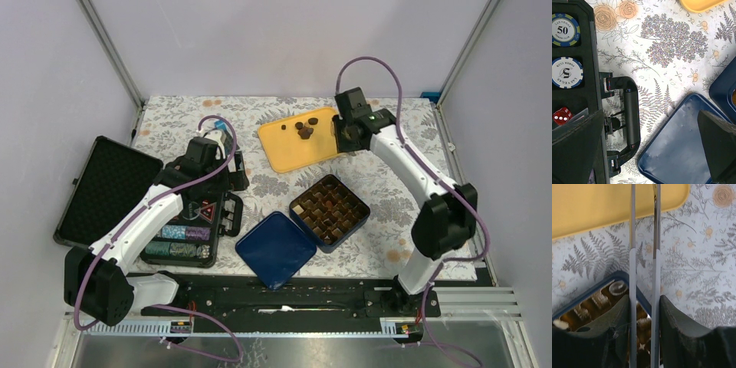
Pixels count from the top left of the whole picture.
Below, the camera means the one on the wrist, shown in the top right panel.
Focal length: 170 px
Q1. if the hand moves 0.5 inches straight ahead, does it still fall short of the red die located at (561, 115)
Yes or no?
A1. Yes.

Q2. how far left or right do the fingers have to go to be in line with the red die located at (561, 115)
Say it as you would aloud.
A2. Left five inches.

